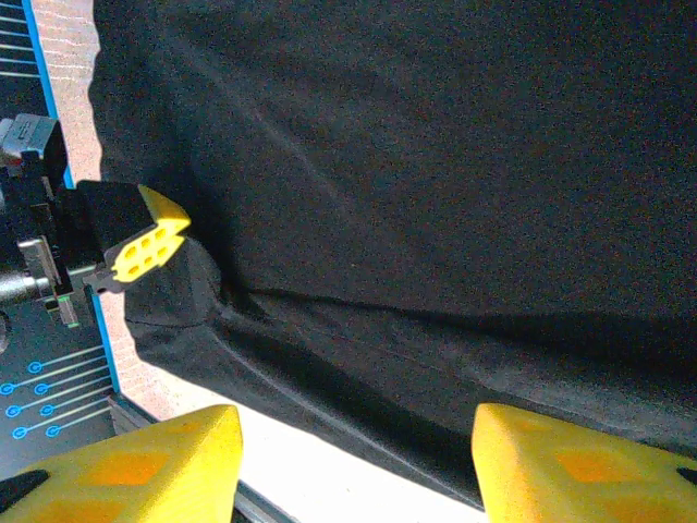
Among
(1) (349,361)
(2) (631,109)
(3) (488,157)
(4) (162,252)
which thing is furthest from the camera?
(4) (162,252)

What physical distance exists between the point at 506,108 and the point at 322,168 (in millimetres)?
111

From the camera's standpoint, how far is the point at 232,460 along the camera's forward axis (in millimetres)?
88

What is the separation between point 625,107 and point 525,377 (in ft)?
0.38

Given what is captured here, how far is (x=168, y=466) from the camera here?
0.213ft

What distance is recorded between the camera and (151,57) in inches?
14.25

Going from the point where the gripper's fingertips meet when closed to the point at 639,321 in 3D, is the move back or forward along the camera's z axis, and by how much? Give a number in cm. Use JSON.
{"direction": "forward", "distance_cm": 6.5}

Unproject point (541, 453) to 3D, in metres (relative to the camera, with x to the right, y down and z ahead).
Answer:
(0.031, 0.030, 0.067)

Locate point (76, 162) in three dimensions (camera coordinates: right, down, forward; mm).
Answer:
(-370, -139, 572)

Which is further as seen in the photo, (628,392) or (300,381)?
(300,381)

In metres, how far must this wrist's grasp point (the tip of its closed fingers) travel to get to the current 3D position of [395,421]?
0.17

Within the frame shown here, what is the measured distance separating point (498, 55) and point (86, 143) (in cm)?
53.2

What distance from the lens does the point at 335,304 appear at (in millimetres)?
265

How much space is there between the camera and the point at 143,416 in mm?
624

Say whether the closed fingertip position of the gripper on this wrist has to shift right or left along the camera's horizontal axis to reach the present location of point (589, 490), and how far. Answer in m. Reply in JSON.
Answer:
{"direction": "right", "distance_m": 0.032}

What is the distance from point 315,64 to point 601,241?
0.17m

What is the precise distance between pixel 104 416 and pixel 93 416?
1.8cm

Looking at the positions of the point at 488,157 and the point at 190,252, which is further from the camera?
the point at 190,252

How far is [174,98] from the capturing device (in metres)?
0.35

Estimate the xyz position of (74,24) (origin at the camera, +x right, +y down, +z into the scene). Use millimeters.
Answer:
(-307, -269, 470)

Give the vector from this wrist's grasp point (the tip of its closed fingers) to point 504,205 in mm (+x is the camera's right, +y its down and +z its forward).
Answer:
(65, -61, 90)

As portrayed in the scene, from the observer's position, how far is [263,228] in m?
0.30

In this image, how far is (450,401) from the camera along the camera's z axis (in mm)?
222

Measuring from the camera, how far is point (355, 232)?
24.2cm

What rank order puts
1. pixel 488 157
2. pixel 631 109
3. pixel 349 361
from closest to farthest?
1. pixel 631 109
2. pixel 488 157
3. pixel 349 361

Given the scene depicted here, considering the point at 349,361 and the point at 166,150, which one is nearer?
the point at 349,361

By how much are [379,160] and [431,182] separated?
33 millimetres
